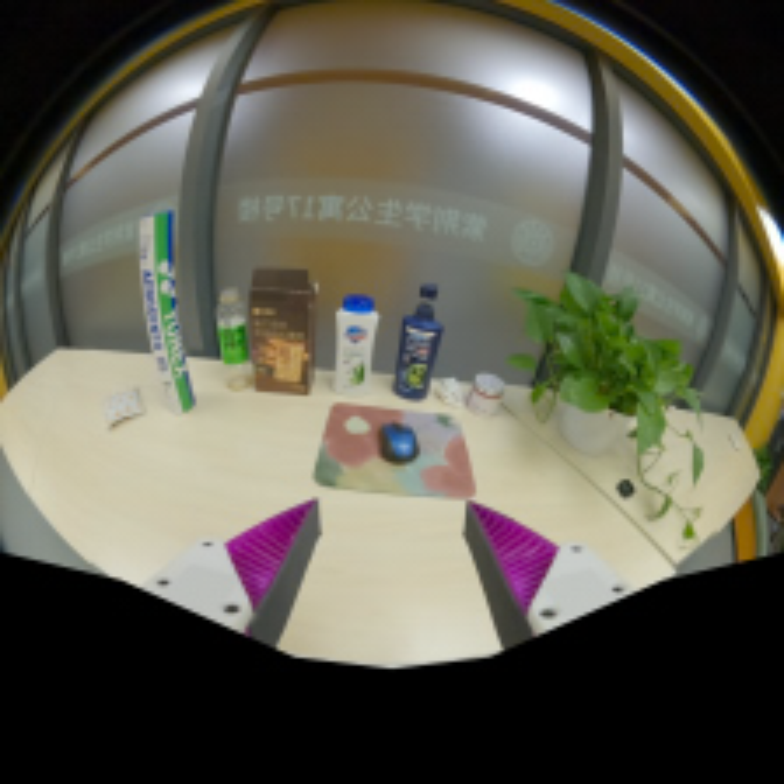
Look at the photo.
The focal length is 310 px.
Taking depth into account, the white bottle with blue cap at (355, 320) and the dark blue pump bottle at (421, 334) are 12.6 cm apart.
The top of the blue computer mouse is 4.0 cm above the work surface.
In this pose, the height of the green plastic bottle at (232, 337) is 20.5 cm.
